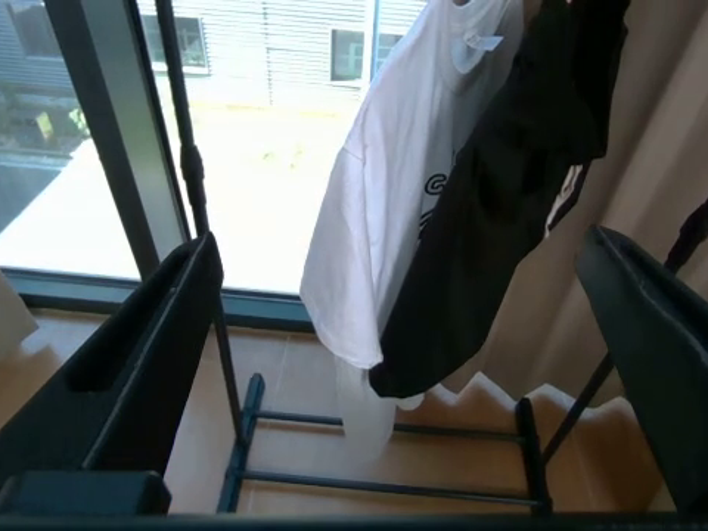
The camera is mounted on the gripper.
distance camera the spot at pixel (199, 499)
1. 1141 mm
2. 557 mm
3. 272 mm
4. 133 mm
1.
How far from the camera would you say the spot at pixel (512, 309) is?
1. 723 mm
2. 1170 mm
2.
Is the spot at pixel (224, 142) more distant from the camera than 2000 mm?
1. Yes
2. No
2.
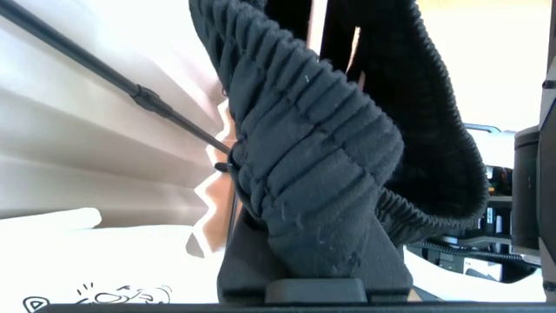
distance camera the spot at pixel (513, 86)
1. 592 mm
2. 328 mm
3. 1070 mm
4. 182 mm
3.
How far from the camera would you say the spot at pixel (466, 113) is?
1. 1101 mm
2. 703 mm
3. 448 mm
4. 286 mm
1.
Is the spot at pixel (73, 214) more distant from the camera than 400 mm?
1. No
2. Yes
2.
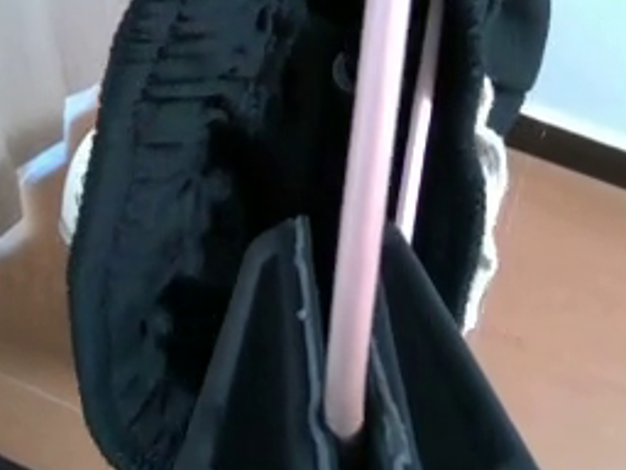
distance camera the spot at pixel (580, 392)
1. 2435 mm
2. 1241 mm
2.
How far from the camera would you say the spot at pixel (588, 375) is?
1. 2482 mm
2. 641 mm
3. 1261 mm
4. 326 mm
3.
Is the spot at pixel (592, 121) more distant from the camera than 3000 mm?
1. Yes
2. No
2.
